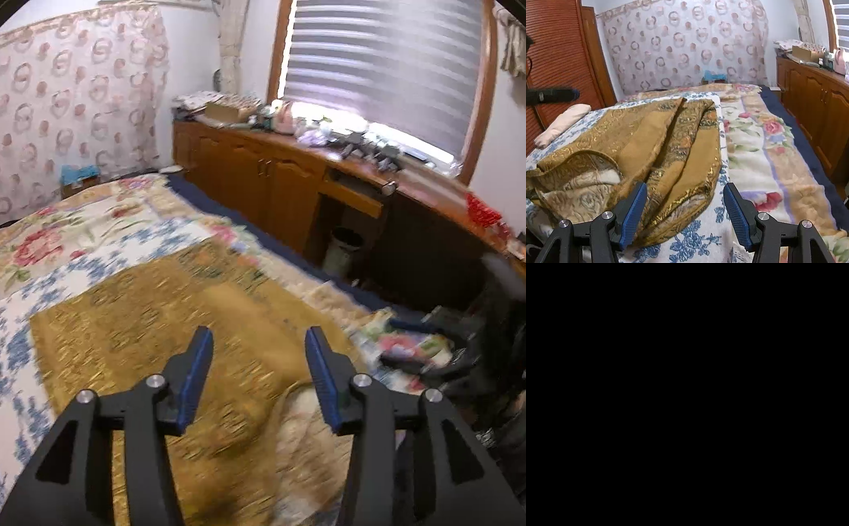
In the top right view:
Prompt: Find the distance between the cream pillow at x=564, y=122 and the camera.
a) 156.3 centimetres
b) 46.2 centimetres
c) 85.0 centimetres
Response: b

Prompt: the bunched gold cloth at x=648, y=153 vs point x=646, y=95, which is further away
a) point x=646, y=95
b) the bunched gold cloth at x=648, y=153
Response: a

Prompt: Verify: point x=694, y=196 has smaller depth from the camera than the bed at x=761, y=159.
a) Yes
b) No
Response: a

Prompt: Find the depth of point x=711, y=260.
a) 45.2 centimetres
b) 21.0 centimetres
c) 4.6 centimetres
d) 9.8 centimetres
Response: d

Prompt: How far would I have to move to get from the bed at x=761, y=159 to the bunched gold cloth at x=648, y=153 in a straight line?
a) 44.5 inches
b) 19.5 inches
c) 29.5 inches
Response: b

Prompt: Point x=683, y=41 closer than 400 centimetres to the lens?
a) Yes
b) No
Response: a

